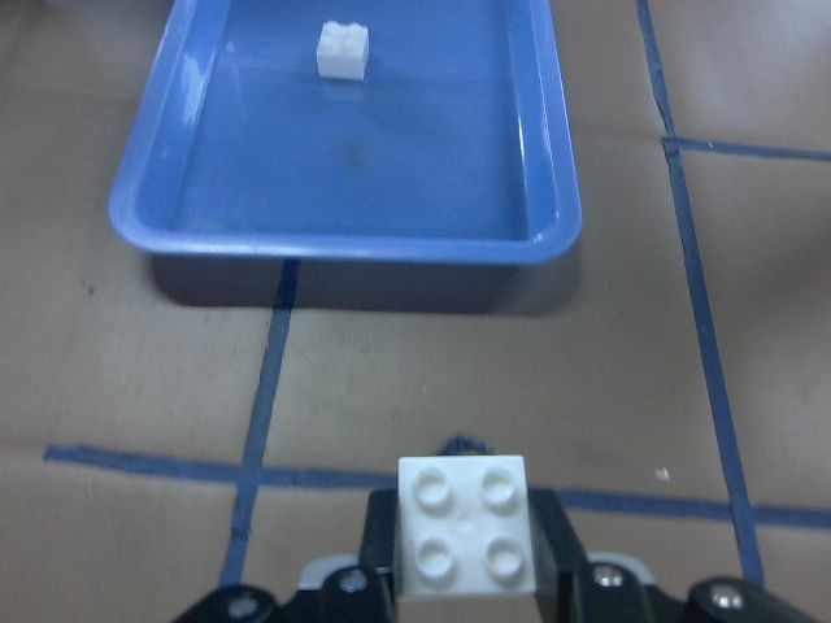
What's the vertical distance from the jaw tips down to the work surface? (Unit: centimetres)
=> 12.8 centimetres
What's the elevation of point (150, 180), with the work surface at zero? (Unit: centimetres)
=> 2.1 centimetres
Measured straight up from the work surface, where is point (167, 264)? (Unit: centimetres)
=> 0.0 centimetres
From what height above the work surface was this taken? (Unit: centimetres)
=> 29.5 centimetres
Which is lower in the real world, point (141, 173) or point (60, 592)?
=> Point (60, 592)
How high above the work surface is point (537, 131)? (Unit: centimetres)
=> 1.9 centimetres
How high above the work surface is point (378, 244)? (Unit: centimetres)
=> 3.2 centimetres
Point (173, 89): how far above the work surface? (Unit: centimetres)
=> 2.3 centimetres
